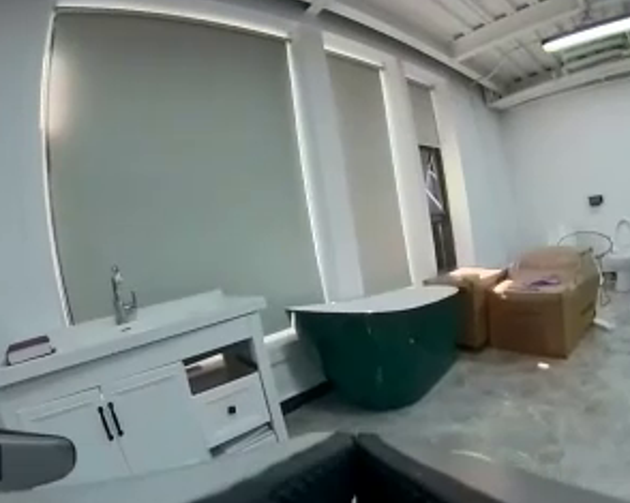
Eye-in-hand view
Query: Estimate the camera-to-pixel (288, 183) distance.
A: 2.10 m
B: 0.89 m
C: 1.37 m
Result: A
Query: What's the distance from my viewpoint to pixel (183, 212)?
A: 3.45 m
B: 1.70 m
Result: B
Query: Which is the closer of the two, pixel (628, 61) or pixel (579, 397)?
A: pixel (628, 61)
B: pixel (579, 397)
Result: B
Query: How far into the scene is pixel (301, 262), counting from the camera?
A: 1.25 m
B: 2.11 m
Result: B
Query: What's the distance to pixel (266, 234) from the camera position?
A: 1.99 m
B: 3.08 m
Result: A
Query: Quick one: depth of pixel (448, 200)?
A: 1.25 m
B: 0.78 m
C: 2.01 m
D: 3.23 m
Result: D
